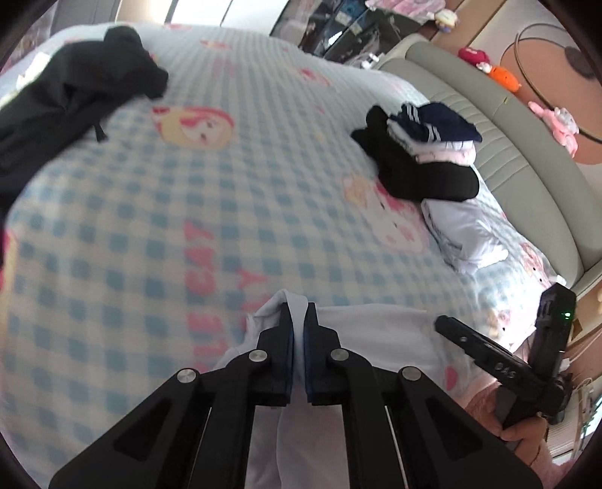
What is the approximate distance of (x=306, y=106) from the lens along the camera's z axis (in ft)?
1.403

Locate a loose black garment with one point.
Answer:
(68, 90)

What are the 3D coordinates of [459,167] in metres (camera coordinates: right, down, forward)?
(0.356, -0.179, 0.389)

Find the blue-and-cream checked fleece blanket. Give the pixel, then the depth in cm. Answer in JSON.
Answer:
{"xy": [158, 241], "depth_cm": 15.0}

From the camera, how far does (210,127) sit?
0.852 ft

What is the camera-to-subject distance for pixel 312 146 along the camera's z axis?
335 mm

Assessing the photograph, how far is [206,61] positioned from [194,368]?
0.629 meters

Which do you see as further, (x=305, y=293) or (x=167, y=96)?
(x=167, y=96)

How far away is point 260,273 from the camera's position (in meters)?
0.175

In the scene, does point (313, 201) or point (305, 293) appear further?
point (313, 201)

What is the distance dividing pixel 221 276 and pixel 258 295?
1.20 inches

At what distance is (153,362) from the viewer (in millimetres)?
108

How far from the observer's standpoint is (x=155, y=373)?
0.342ft

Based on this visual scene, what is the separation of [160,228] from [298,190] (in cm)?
15.4

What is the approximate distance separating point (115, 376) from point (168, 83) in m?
0.448

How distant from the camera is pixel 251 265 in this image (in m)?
0.176

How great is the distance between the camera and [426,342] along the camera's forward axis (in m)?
0.204

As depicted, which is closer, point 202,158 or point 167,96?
point 202,158

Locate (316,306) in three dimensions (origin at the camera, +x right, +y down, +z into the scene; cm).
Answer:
(1.7, 4.6, 18.4)
